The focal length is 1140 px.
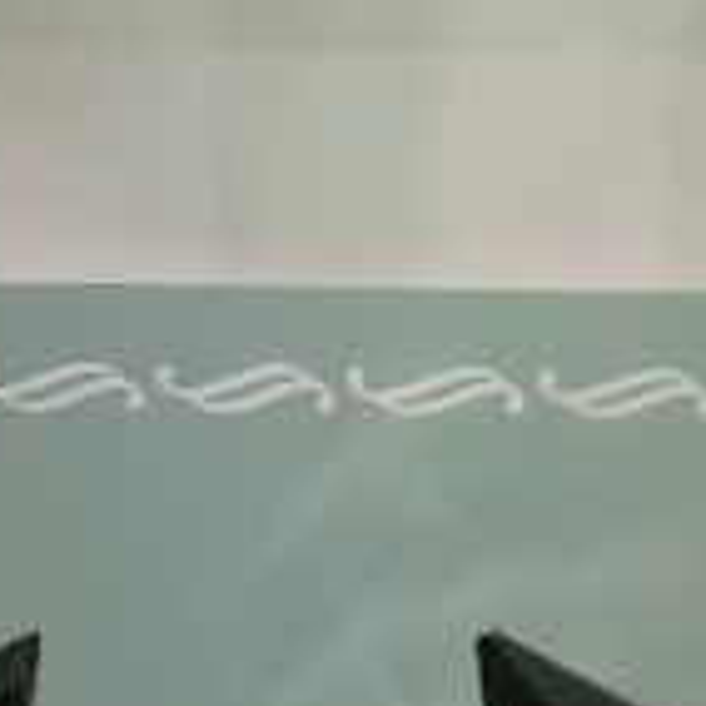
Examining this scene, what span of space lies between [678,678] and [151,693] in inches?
4.51

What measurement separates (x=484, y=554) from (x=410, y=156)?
8.3cm

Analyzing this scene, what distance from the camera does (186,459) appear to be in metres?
0.231

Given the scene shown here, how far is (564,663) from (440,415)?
63 mm

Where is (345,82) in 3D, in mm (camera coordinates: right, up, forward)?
(-2, 51, 221)

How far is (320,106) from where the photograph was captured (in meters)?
0.221

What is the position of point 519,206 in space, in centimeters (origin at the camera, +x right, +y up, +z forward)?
(3.2, 2.8, 22.9)

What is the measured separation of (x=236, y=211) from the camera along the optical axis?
224mm

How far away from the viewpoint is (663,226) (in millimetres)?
232

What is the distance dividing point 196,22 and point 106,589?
11.5 centimetres

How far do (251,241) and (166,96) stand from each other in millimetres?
31

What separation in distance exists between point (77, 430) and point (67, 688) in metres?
0.058

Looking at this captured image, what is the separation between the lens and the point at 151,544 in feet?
0.765

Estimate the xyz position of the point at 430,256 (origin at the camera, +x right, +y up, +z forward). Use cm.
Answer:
(1.5, 1.9, 22.9)

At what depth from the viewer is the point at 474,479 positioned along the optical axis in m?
0.238

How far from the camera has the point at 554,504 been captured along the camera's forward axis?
0.240 meters

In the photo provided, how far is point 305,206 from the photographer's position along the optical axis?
0.737ft

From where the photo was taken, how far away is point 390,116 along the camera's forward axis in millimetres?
223
